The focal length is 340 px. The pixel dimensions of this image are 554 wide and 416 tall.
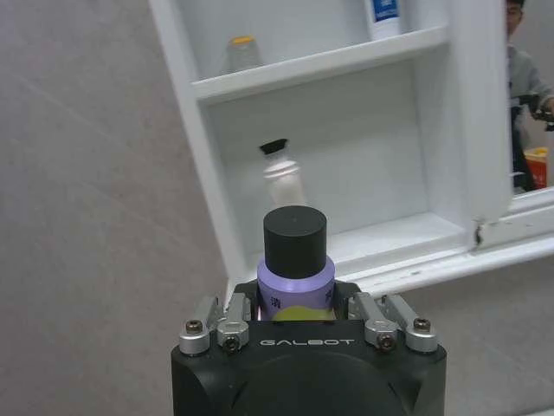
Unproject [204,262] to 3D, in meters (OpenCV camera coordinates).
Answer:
(-0.105, 0.071, 0.485)

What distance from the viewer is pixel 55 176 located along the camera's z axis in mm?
446

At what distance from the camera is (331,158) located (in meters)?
0.466

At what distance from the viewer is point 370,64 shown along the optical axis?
385mm

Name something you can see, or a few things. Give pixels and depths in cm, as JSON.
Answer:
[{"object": "purple bottle", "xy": [294, 286], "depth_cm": 18.6}]

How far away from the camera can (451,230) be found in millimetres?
402

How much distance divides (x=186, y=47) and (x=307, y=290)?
0.314 metres

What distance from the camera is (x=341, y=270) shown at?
15.60 inches

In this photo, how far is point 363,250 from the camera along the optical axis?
41.4 centimetres

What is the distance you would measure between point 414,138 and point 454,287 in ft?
0.782

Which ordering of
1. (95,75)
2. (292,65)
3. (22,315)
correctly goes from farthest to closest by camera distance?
(22,315) → (95,75) → (292,65)

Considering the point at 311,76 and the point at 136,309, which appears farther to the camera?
the point at 136,309

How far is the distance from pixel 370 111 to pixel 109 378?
1.806ft

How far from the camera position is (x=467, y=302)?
20.76 inches

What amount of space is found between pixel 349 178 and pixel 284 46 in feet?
0.621

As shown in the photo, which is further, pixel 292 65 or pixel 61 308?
pixel 61 308

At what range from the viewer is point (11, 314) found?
0.486 metres

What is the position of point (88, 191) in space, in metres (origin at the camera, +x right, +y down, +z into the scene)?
(-0.254, -0.027, 0.453)
